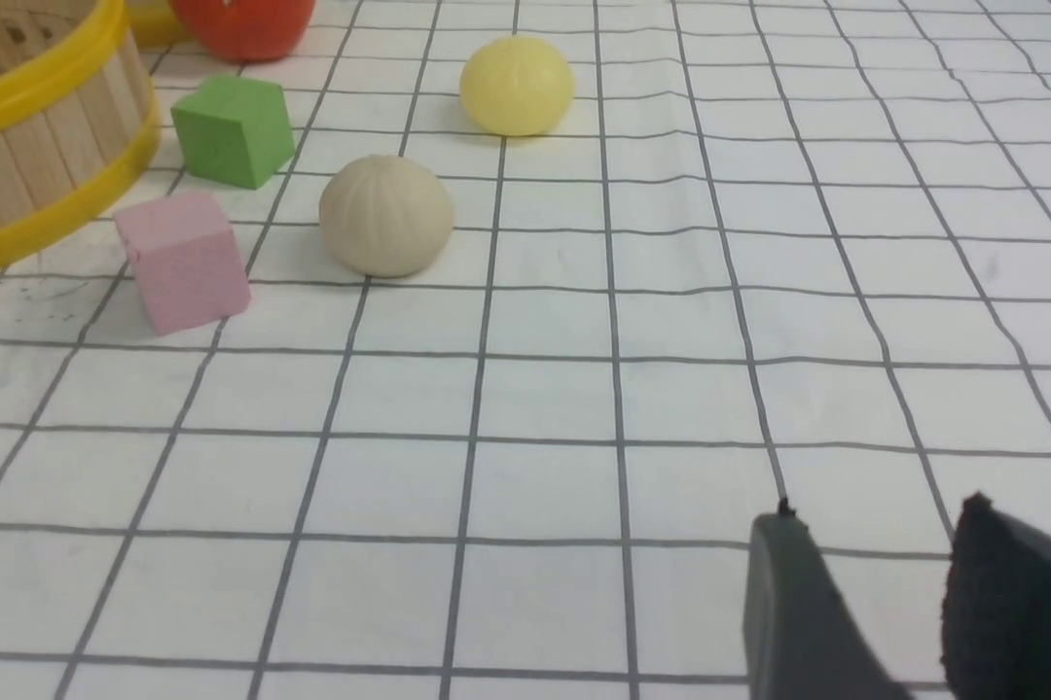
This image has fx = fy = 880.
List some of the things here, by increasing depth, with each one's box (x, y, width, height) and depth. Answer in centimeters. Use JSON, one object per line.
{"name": "pink cube", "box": [114, 192, 137, 143], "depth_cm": 30.8}
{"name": "beige ball", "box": [319, 156, 135, 122], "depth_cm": 32.8}
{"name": "green cube", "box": [171, 74, 125, 116], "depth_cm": 37.8}
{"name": "yellow ball", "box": [459, 35, 115, 102], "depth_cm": 40.8}

